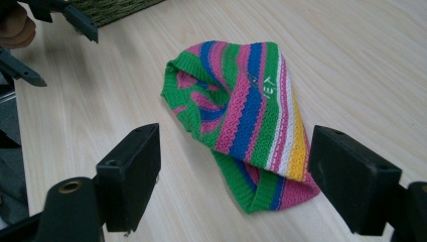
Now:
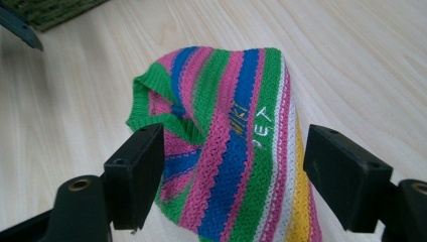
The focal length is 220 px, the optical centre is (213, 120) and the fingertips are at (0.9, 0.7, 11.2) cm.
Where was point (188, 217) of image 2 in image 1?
[223, 139]
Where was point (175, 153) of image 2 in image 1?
[206, 107]
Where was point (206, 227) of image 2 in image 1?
[236, 147]
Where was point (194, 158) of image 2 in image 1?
[220, 113]
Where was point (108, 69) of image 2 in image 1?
[139, 60]
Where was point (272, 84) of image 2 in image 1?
[273, 63]
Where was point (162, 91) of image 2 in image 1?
[191, 70]
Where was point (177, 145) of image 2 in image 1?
[207, 103]
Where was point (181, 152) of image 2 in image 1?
[210, 108]
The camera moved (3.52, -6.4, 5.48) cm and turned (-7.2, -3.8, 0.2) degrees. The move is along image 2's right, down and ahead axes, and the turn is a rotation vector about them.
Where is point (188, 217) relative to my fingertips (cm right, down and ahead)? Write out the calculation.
Match in image 1: (223, 139)
Lens distortion: small
With the camera's turn undone = (223, 139) rotated by (7.2, 3.8, -0.2) degrees = (238, 111)
Disparity in y = 111 - 217 = -106 px
Pixels from centre = 111 - 120 = -9 px
Depth = (focal length · move down - pixels from centre · move ahead) / disparity = (220 · (-6.4) - (-9) · 5.48) / (-106) = (-1408 - (-49.32)) / (-106) = -1358.68 / (-106) = 12.8 cm
Right of the camera = (x - centre x) · depth / focal length = (188 - 213) · 12.8 / 220 = -1.5 cm
Down from the camera = (y - centre y) · depth / focal length = (217 - 120) · 12.8 / 220 = 5.6 cm
Offset = (right, down, depth) - fingertips = (-1.5, 5.6, 12.8) - (0.9, 0.7, 11.2) = (-2.4, 4.9, 1.6) cm
Between the fingers? no
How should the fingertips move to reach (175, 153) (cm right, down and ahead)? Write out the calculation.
Match in image 1: (206, 107)
Lens distortion: small
With the camera's turn undone = (206, 107) rotated by (7.2, 3.8, -0.2) degrees = (221, 79)
Disparity in y = 79 - 153 = -74 px
Pixels from centre = 79 - 120 = -41 px
Depth = (focal length · move down - pixels from centre · move ahead) / disparity = (220 · (-6.4) - (-41) · 5.48) / (-74) = (-1408 - (-224.68)) / (-74) = -1183.32 / (-74) = 16.0 cm
Right of the camera = (x - centre x) · depth / focal length = (175 - 213) · 16.0 / 220 = -2.8 cm
Down from the camera = (y - centre y) · depth / focal length = (153 - 120) · 16.0 / 220 = 2.4 cm
Offset = (right, down, depth) - fingertips = (-2.8, 2.4, 16.0) - (0.9, 0.7, 11.2) = (-3.7, 1.7, 4.8) cm
Between the fingers? no
